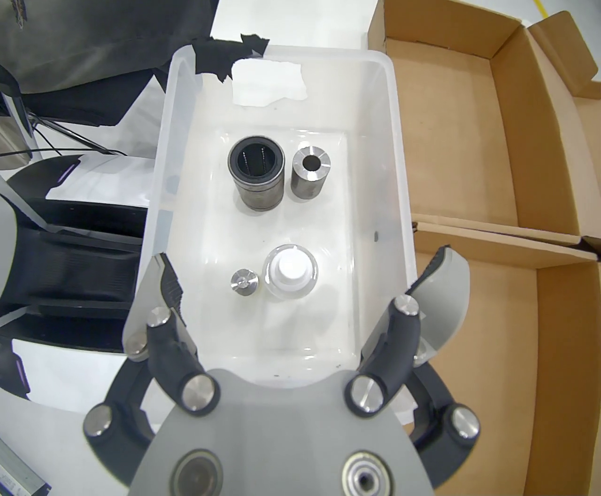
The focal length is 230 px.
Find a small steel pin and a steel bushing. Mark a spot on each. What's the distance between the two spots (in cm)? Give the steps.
Small steel pin: pixel (245, 282), depth ≈ 21.9 cm
Steel bushing: pixel (311, 172), depth ≈ 22.2 cm
Offset across the image ≈ 12.6 cm
Depth offset = 22.2 − 21.9 = 0.3 cm
Distance = √(offset across the image² + depth offset²) = √(12.6² + 0.3²) = 12.6 cm
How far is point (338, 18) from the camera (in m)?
0.335
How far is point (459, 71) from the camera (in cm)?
31.8
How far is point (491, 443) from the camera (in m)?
0.219
